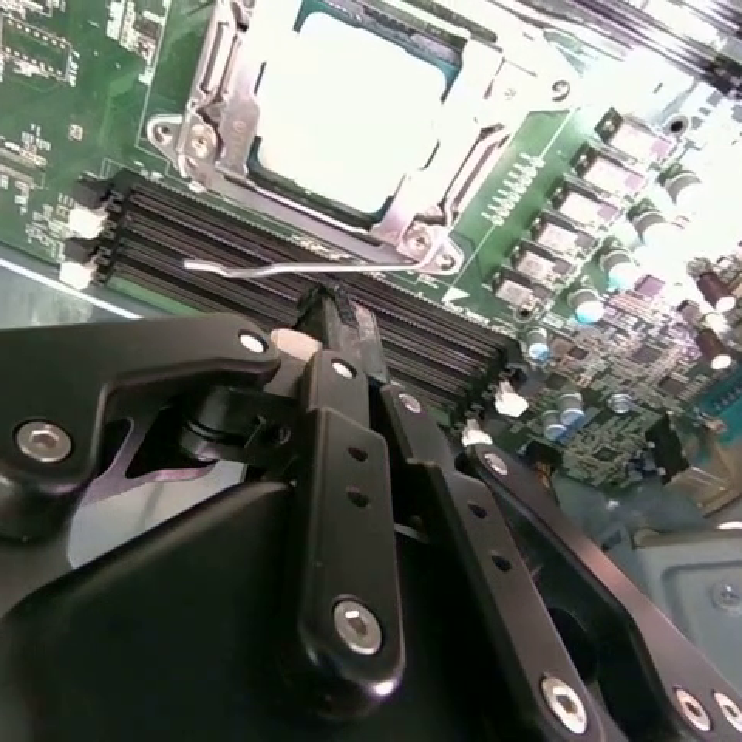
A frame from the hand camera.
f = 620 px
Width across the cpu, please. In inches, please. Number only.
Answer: 1.9
